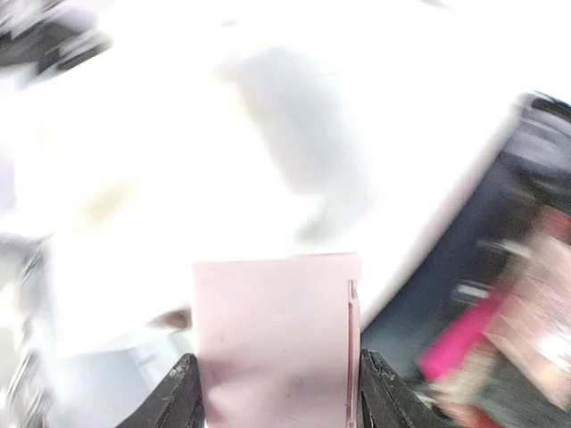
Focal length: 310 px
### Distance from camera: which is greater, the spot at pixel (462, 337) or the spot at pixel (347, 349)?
the spot at pixel (462, 337)

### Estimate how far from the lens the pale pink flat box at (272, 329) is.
approx. 9 centimetres

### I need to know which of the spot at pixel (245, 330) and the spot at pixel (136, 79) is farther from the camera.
the spot at pixel (136, 79)

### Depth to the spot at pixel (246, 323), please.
approx. 9 centimetres

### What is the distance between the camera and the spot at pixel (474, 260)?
approx. 26 centimetres

